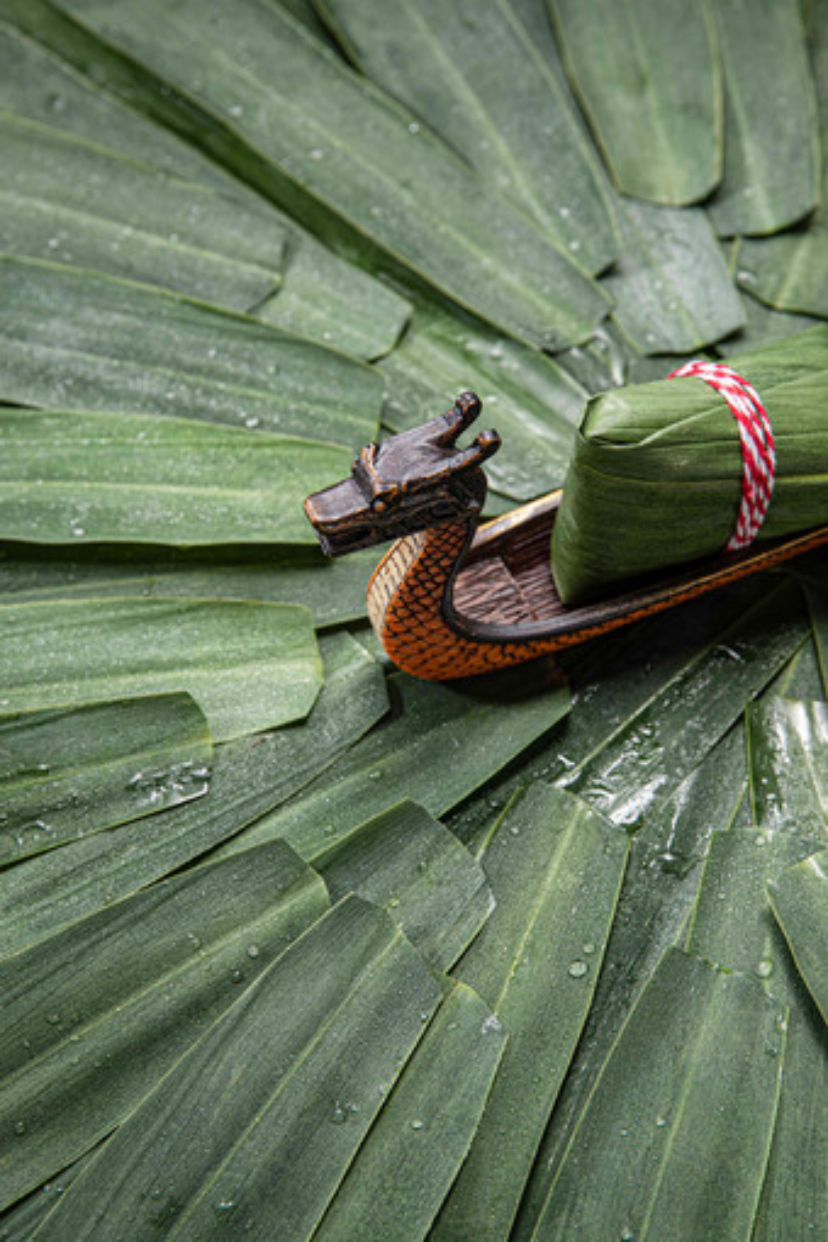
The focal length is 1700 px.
The straight-line distance between the red and white string near column 748, row 444 and the carved dragon head near column 405, row 483 is 0.092 metres.
The span of the carved dragon head from edge to edge is 0.021 metres.
The span of the red and white string from edge to edge is 0.008 metres.
Along its longest axis, the carved dragon head measures 0.046 metres.
The depth at the carved dragon head is 0.380 metres.
Measured across, the dark green leaf near column 415, row 761 comes to 0.035 metres.
